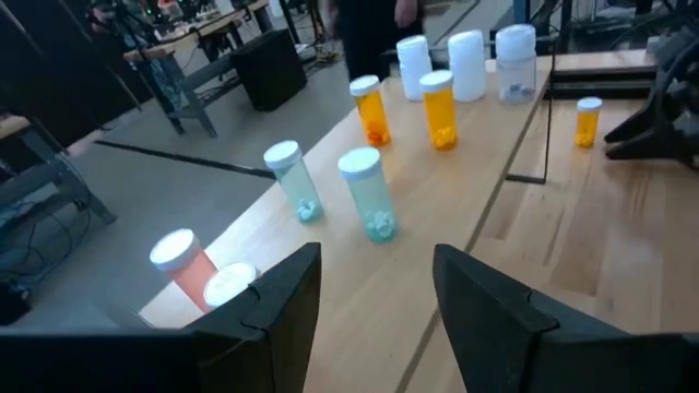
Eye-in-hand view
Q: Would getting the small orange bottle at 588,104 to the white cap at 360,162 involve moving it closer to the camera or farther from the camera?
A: closer
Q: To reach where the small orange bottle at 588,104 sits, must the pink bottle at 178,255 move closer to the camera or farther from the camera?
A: farther
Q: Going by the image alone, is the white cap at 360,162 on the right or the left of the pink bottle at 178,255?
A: right
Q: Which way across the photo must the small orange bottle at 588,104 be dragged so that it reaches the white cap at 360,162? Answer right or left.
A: left
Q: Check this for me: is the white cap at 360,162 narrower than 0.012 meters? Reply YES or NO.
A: NO
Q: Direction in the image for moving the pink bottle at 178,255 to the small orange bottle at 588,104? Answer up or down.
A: up
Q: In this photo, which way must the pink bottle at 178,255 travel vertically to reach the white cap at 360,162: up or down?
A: up
